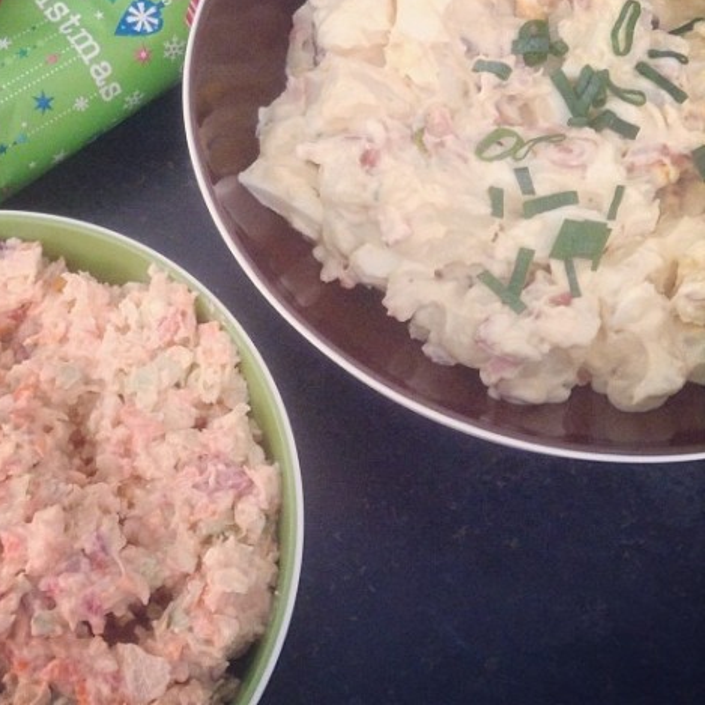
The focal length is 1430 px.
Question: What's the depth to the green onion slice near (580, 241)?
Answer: about 60.7 cm

